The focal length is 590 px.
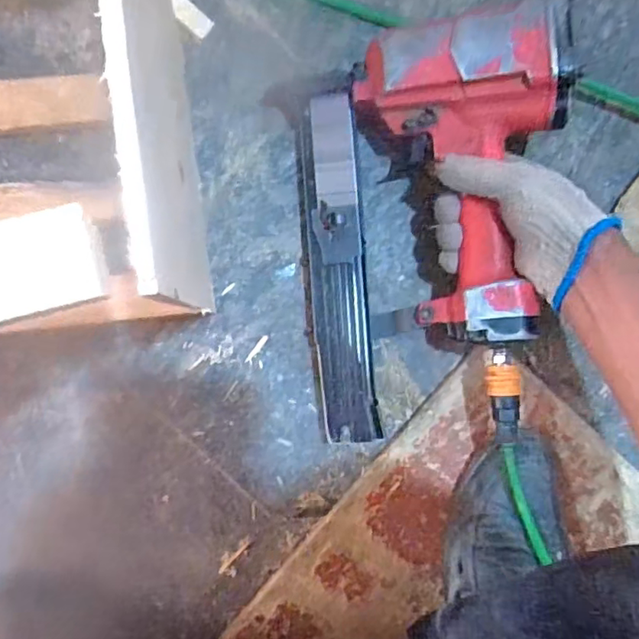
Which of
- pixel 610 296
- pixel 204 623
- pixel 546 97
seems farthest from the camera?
pixel 204 623

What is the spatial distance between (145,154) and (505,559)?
0.420m

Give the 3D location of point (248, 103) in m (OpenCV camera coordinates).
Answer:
(-0.061, -0.185, 0.508)

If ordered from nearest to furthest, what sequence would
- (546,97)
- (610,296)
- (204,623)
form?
(610,296), (546,97), (204,623)

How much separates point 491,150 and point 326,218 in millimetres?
139

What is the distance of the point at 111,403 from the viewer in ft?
1.645

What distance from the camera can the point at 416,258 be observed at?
51.4cm

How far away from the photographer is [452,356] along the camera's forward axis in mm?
514

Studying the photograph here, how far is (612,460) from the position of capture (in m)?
0.509

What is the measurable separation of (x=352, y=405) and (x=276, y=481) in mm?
96

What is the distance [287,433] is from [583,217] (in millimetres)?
286

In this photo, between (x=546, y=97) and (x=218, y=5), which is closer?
(x=546, y=97)

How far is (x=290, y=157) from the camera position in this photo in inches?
20.08

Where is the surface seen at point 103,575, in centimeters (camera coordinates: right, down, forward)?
(-17.9, 21.2, 48.8)

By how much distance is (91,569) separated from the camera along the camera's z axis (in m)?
0.488

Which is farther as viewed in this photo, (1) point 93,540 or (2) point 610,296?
(1) point 93,540

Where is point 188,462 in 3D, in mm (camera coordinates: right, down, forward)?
(-112, 122, 503)

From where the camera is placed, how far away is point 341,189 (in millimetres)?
483

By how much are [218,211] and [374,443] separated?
0.237 meters

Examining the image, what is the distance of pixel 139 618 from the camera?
0.481 meters

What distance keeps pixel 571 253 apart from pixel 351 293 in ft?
0.552

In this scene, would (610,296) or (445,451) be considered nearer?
(610,296)

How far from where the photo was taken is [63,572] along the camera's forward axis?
0.485m
